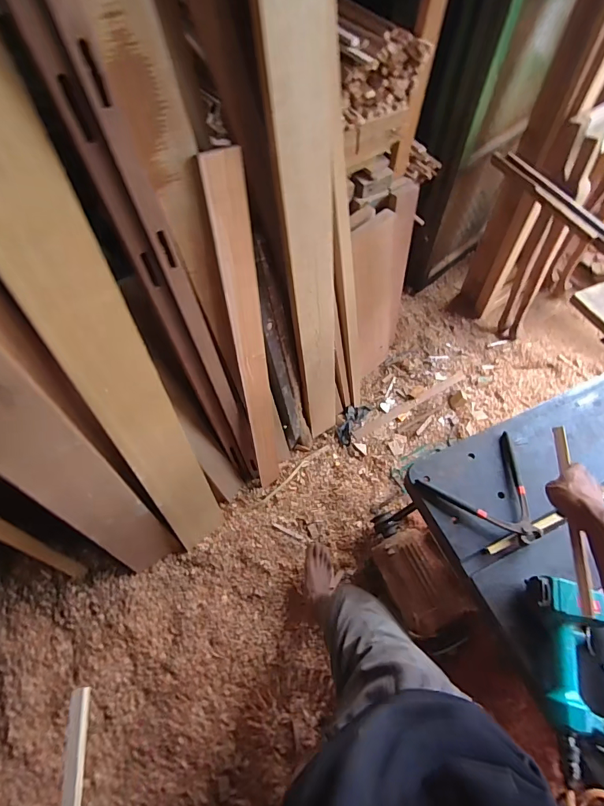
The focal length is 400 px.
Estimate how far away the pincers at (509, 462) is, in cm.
74.9
